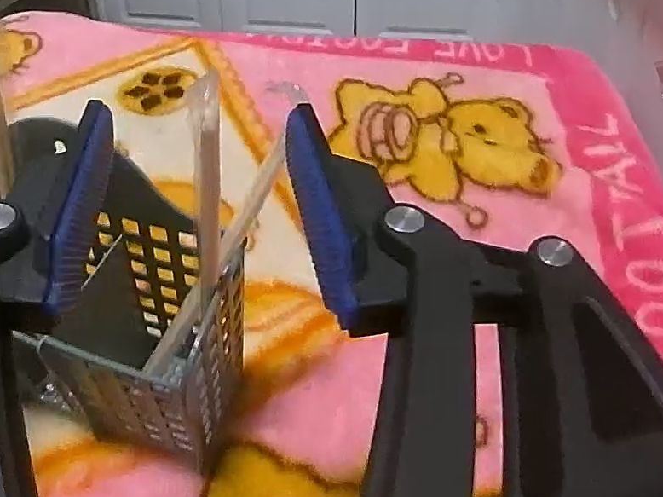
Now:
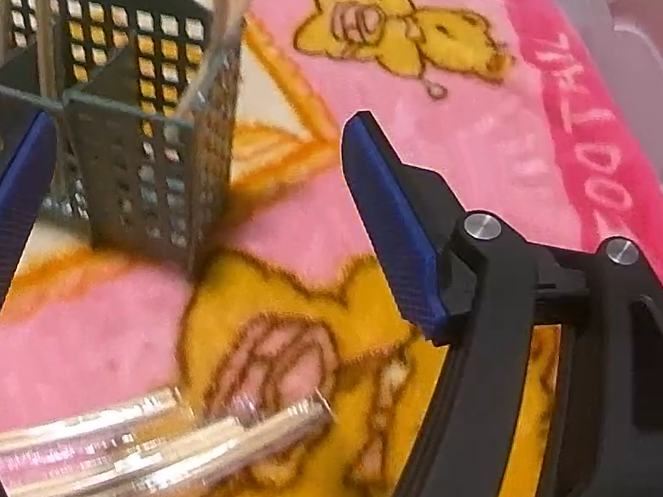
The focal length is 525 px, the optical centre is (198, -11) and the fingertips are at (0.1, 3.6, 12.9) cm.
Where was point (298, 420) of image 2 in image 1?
out of view
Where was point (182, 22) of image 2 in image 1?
[172, 232]
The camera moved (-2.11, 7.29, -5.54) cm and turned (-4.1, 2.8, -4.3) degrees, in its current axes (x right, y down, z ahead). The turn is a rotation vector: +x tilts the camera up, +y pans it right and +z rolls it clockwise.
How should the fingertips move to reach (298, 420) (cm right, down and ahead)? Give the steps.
Match in image 1: out of view, so can't triangulate
Depth ≈ 16.6 cm
Right of the camera ≈ 4.3 cm
Down from the camera ≈ 18.7 cm
From the fingertips = (right, down, depth) − fingertips = (4.3, 18.7, 16.6) − (0.1, 3.6, 12.9) = (4.2, 15.1, 3.7) cm
If I closed now, would that point be between the fingertips? no
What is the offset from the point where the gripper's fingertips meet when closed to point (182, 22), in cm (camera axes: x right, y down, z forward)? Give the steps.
Match in image 1: (172, 232)
Lens distortion: too large to triangulate
Depth ≈ 27.4 cm
Right of the camera = (x − centre x) × depth / focal length = (182 − 198) × 27.4 / 525 = -0.8 cm
Down from the camera = (y − centre y) × depth / focal length = (22 − (-11)) × 27.4 / 525 = 1.7 cm
From the fingertips = (right, down, depth) − fingertips = (-0.8, 1.7, 27.4) − (0.1, 3.6, 12.9) = (-0.9, -1.9, 14.5) cm
If I closed now, would that point be between the fingertips? no
